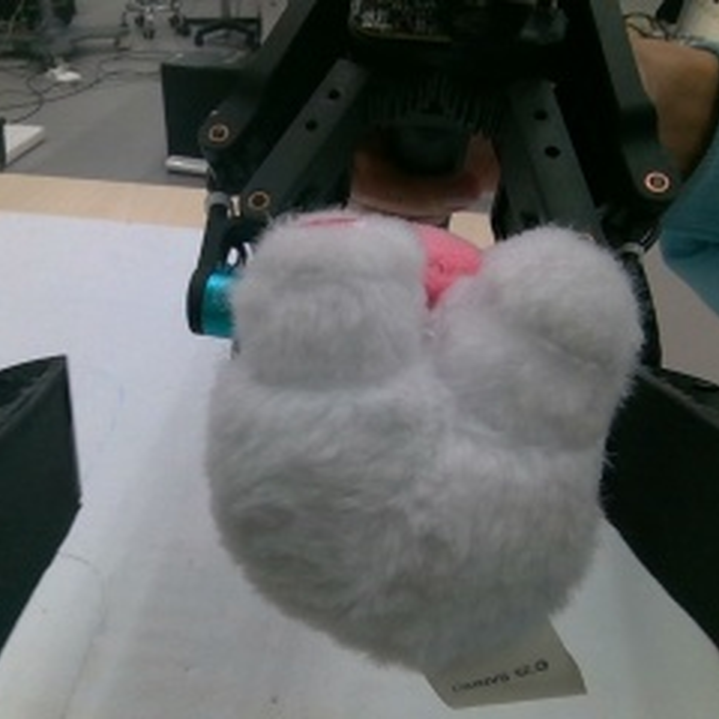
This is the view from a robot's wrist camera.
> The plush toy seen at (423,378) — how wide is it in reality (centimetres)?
3.5 centimetres
